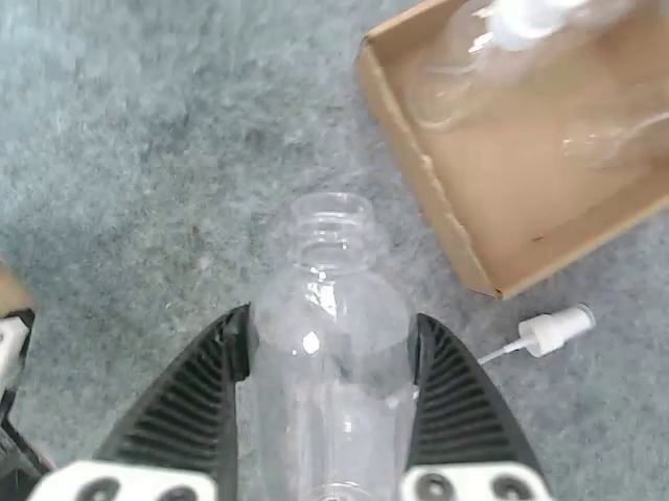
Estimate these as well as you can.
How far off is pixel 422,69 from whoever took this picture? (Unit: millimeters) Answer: 314 mm from the camera.
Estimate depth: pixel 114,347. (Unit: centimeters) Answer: Looks like 27.7 cm.
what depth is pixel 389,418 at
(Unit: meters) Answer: I'd estimate 0.138 m.
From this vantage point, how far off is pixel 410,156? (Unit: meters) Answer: It's roughly 0.275 m from the lens.
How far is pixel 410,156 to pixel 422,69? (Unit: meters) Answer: Approximately 0.077 m.
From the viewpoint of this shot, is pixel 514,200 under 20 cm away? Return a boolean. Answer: false
